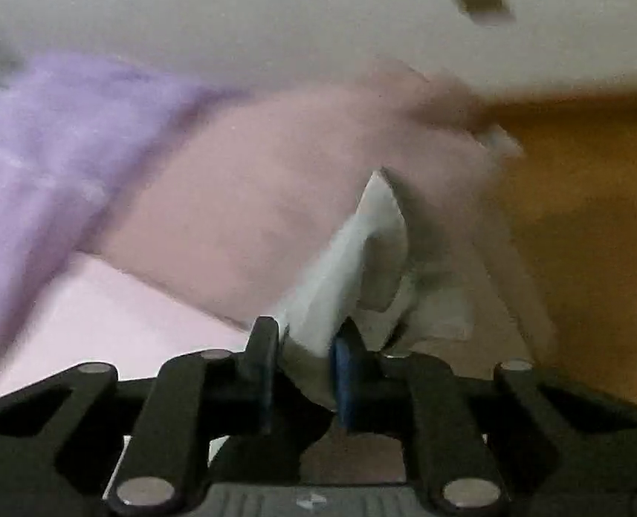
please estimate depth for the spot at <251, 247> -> 13.6 inches
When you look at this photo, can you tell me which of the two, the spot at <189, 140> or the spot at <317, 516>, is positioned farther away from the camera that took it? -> The spot at <189, 140>
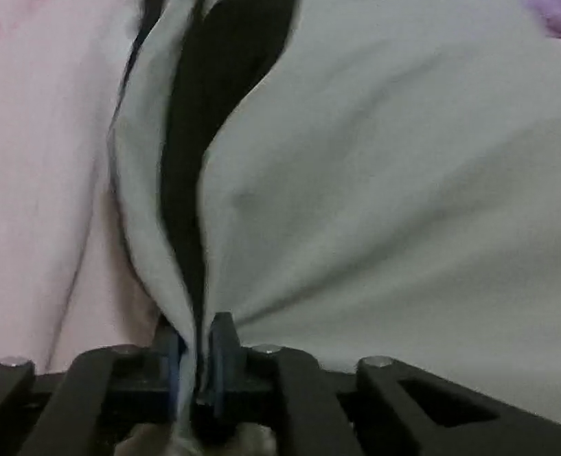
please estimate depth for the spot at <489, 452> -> 2.5 inches
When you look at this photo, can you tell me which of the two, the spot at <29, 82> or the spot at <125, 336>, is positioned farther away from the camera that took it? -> The spot at <29, 82>
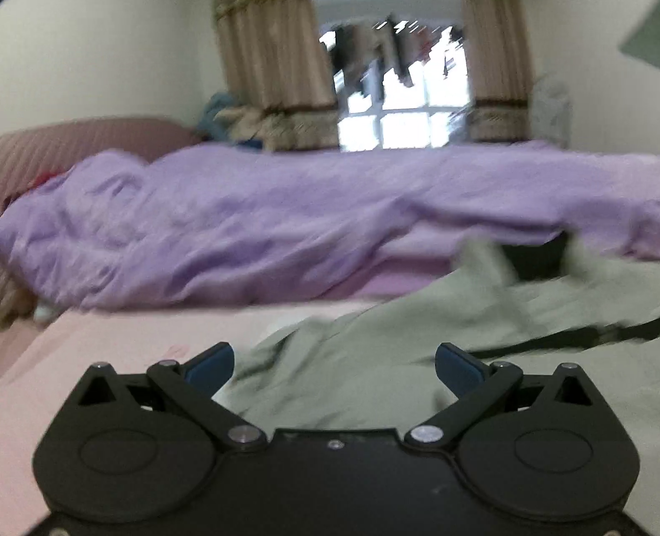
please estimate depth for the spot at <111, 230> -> 18.2 inches
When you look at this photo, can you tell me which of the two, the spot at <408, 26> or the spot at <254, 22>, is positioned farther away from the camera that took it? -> The spot at <408, 26>
